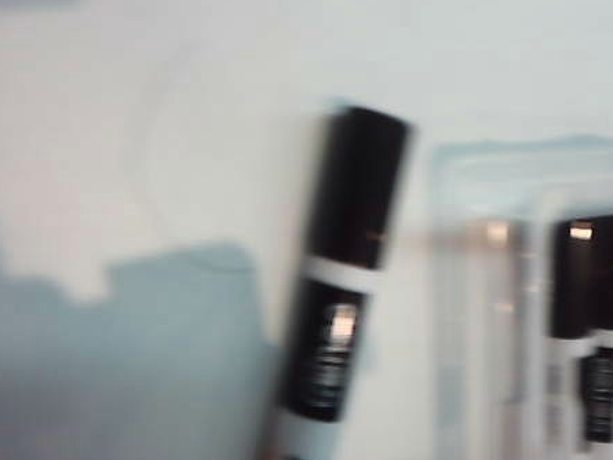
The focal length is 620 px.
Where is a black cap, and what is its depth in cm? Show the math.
Pixel: (368, 139)
Edge pixels: (340, 260), (373, 111)
Span in the image = √((373 - 340)² + (260 - 111)²) = 153 px
Actual span ≈ 2.9 cm
Depth = focal length · actual span / span in the image = 620 · 2.9 / 153 = 11.8 cm
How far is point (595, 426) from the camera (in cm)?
16.9
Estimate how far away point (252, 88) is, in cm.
11.9
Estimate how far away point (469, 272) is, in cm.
15.6
